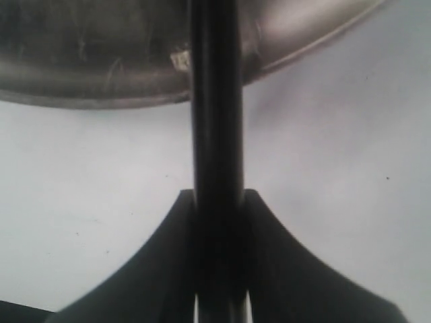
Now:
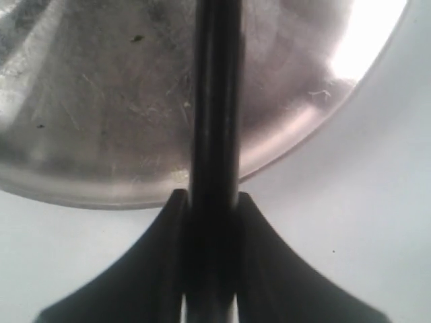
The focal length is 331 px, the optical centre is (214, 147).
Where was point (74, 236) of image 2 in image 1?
[41, 131]
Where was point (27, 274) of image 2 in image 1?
out of view
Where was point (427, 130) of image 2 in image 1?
out of view
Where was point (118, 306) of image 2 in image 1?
on the gripper
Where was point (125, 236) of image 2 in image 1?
[111, 137]
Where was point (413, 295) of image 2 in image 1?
out of view
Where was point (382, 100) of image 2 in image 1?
out of view
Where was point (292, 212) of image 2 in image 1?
[340, 121]
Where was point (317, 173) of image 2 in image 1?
[390, 68]
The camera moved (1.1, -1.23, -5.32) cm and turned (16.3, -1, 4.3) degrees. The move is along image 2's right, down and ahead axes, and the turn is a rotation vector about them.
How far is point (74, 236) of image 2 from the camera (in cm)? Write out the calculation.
Same point in image 1: (41, 131)
Lens distortion: small
Without the rotation = (41, 131) rotated by (-16.3, 1, -4.3) degrees = (46, 240)
Shift in x = 46 - 74 = -28 px
Pixels from centre = 46 - 214 = -168 px
Depth = (focal length · move right - pixels from centre · move ahead) / shift = (331 · 1.1 - (-168) · (-5.32)) / (-28) = (364.1 - 893.76) / (-28) = -529.66 / (-28) = 18.9 cm
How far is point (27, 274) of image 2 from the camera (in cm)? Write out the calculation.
Same point in image 1: out of view, so can't triangulate
Depth ≈ 19.2 cm
